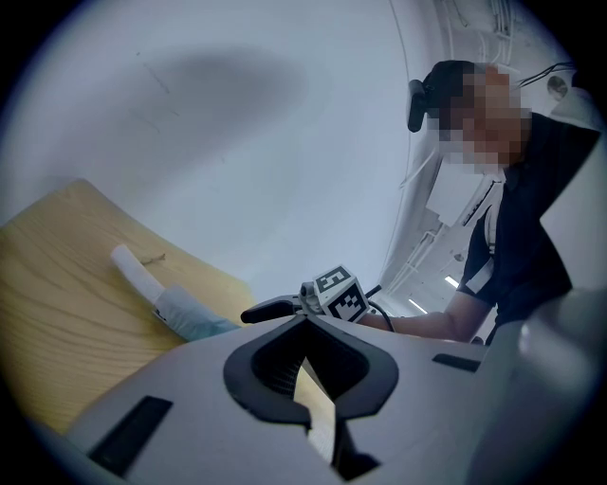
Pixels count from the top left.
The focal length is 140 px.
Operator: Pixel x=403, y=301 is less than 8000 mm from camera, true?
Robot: yes
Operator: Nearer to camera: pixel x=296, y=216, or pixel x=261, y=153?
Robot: pixel x=261, y=153
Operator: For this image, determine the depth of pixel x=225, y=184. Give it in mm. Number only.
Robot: 323
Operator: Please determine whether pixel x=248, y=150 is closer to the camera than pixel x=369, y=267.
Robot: yes
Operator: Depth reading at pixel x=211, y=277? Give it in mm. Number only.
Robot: 370
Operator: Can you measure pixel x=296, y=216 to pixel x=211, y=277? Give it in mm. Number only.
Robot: 357
